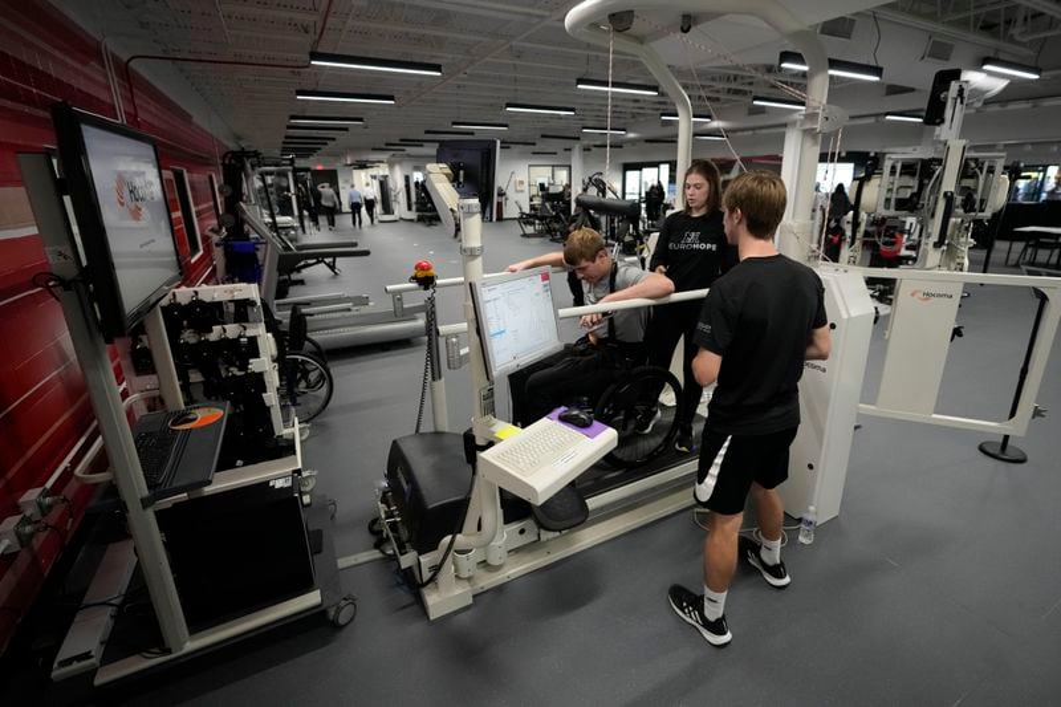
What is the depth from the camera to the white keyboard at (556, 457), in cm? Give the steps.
Edge pixels: (498, 488), (606, 425)
Actual size across the view ≈ 34.3 cm
Size in pixels = √((606 - 498)² + (488 - 425)²) = 125 px
Focal length ≈ 500 px
Distance = focal length · actual size / size in pixels = 500 · 34.3 / 125 = 137.2 cm
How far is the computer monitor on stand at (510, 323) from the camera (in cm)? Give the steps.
Edge pixels: (503, 273), (521, 369)
Actual size across the view ≈ 31.1 cm
Size in pixels = √((521 - 503)² + (369 - 273)²) = 98 px
Distance = focal length · actual size / size in pixels = 500 · 31.1 / 98 = 158.7 cm
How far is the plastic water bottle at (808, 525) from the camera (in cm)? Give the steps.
Edge pixels: (810, 505), (805, 545)
Actual size across the view ≈ 18.2 cm
Size in pixels = √((810 - 805)² + (545 - 505)²) = 40 px
Distance = focal length · actual size / size in pixels = 500 · 18.2 / 40 = 227.5 cm
